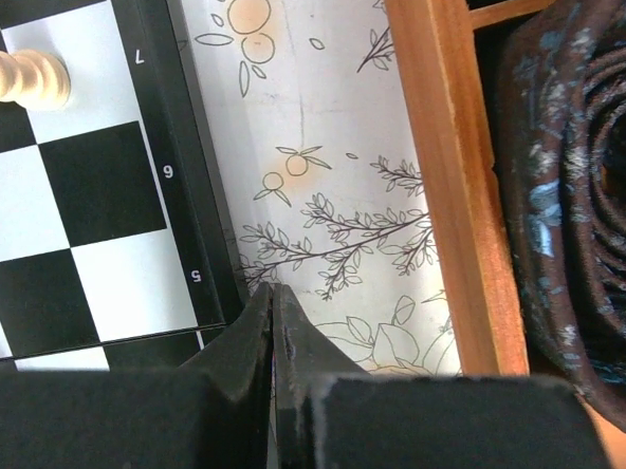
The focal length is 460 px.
Who's closer to the camera, point (367, 29) or point (78, 454)? Tell me briefly.
=> Depth-wise, of point (367, 29) and point (78, 454), the nearer is point (78, 454).
What distance separates point (593, 39) from the camera? Tell me briefly.
=> From the lens, point (593, 39) is about 6.3 cm away.
What's the distance from my viewpoint to point (79, 21)? Tell me briefly.
=> Judging by eye, point (79, 21) is 12.6 cm from the camera.
What depth does the camera see point (159, 2) at? Answer in a sentence.
=> In this image, the depth of point (159, 2) is roughly 13.0 cm.
Could you estimate how far point (145, 89) is from the camera? Tell me briefly.
=> In camera coordinates, point (145, 89) has a depth of 12.9 cm.
How far into the scene is point (277, 189), counting from the camera? Tell me briefly.
=> From the lens, point (277, 189) is about 14.5 cm away.
Tell me the distance between point (593, 39) and point (277, 189). Tell me briefly.
=> The straight-line distance between point (593, 39) and point (277, 189) is 9.6 cm.
